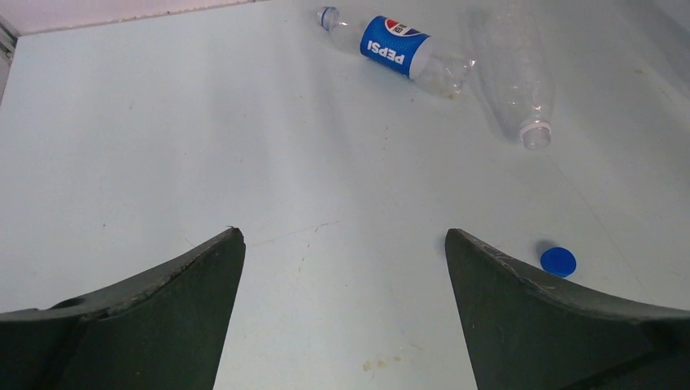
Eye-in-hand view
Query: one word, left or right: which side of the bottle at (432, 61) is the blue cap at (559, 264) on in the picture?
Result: right
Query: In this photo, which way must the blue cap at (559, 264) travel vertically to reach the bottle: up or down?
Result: up
